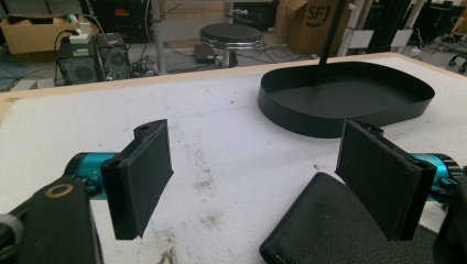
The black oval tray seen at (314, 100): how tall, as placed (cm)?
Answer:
Approx. 3.1 cm.
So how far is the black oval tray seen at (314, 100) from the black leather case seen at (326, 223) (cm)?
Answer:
Approx. 22.9 cm.
